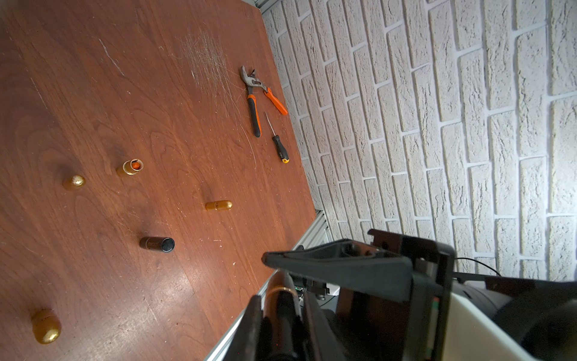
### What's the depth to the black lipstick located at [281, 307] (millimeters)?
79 mm

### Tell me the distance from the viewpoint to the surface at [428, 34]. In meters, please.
0.50 m

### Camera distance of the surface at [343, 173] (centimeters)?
76 cm

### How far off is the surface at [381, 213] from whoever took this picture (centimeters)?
73 cm

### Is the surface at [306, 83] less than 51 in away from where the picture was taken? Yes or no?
yes

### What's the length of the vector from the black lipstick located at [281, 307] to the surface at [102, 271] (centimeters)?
34 cm

